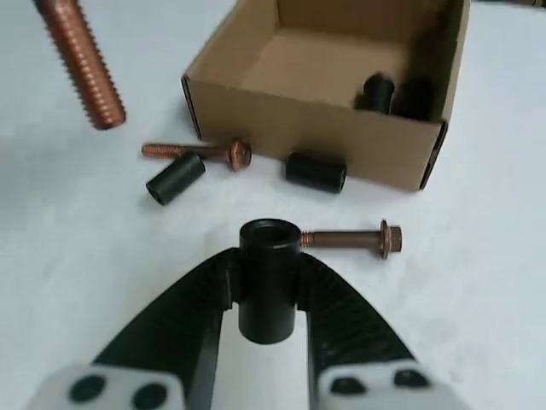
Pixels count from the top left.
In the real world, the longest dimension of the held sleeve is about 4.4 cm.
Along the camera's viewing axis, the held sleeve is 12.5 cm out.
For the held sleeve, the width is 1.9 cm.
